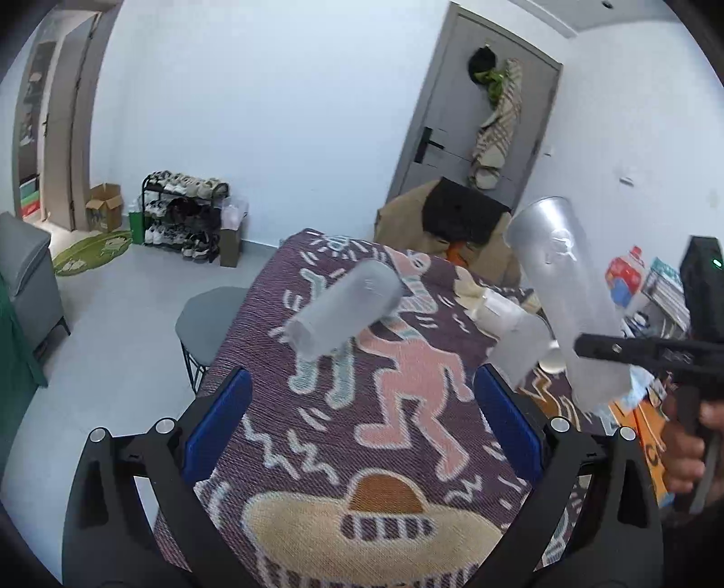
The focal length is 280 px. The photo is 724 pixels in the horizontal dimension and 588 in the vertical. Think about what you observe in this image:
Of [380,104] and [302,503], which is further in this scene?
[380,104]

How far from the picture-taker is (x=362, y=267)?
37.7cm

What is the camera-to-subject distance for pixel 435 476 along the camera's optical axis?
0.221 metres

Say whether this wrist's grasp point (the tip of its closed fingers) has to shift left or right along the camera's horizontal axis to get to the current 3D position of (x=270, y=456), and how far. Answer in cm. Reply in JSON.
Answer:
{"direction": "left", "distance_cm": 7.8}

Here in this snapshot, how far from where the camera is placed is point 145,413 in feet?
2.604

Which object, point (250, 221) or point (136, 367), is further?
point (250, 221)

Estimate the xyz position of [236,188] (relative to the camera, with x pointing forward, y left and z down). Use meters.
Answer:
(1.655, 0.847, -0.684)

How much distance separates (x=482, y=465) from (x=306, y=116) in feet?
5.866

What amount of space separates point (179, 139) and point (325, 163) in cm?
108.8

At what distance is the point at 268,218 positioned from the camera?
178.5cm

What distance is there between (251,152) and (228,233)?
548 mm

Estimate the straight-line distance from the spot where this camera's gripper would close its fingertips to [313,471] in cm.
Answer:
14.8

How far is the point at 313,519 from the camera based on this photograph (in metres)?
0.162

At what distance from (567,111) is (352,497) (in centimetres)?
211.6

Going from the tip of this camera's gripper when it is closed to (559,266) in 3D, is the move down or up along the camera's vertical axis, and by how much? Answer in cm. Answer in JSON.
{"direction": "up", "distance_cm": 5.6}

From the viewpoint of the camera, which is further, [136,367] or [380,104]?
[380,104]

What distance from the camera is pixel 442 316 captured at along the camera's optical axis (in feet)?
1.556

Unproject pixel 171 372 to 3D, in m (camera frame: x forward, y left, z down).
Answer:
(0.991, 0.849, 0.368)

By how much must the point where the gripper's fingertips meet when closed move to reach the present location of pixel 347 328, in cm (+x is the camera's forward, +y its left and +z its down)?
(20.9, 1.8, 1.2)

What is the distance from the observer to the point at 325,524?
0.529 ft

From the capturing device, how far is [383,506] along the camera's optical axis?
0.186m

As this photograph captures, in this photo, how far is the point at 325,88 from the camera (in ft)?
4.388

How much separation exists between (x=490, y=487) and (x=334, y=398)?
198 millimetres

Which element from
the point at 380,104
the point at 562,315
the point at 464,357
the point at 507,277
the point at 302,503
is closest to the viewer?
the point at 302,503

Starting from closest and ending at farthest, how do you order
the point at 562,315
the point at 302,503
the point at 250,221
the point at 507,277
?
the point at 302,503 → the point at 562,315 → the point at 507,277 → the point at 250,221

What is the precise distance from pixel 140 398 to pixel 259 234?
1.344m

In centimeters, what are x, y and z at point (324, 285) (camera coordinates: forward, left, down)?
(44.1, 6.0, -0.7)
